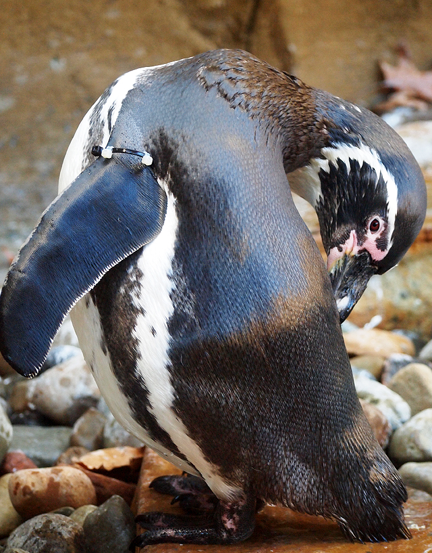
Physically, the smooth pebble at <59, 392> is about 75 millimetres in length.
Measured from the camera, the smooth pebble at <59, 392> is 867 millimetres away.
